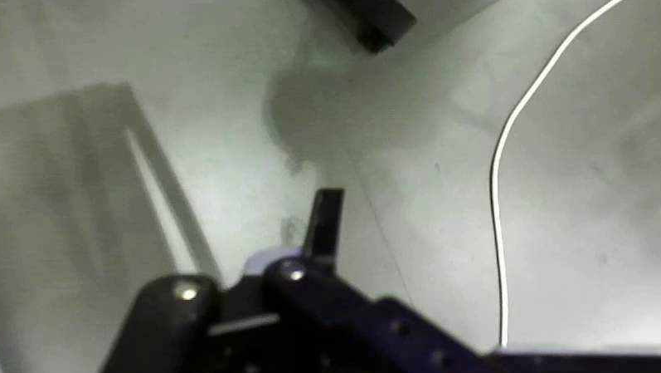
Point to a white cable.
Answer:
(494, 184)

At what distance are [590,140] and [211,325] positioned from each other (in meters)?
1.109

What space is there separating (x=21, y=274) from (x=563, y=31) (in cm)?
100.4

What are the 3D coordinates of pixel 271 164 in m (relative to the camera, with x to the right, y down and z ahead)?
(-0.096, -0.038, 1.034)

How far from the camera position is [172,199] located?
101.5cm

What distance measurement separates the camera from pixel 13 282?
988mm

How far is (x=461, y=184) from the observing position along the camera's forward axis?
3.488ft

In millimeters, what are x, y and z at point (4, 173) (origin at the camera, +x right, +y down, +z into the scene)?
(-493, -23, 997)

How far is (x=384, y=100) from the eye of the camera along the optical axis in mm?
1059

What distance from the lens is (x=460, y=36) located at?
107.9 centimetres

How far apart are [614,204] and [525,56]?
0.323 meters

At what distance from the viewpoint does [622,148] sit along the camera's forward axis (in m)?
1.095

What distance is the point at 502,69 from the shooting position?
1.082 meters

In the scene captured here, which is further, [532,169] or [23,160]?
[532,169]

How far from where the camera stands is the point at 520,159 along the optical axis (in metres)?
1.075

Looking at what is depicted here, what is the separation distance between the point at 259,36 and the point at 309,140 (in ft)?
0.640

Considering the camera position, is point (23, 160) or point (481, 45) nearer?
point (23, 160)
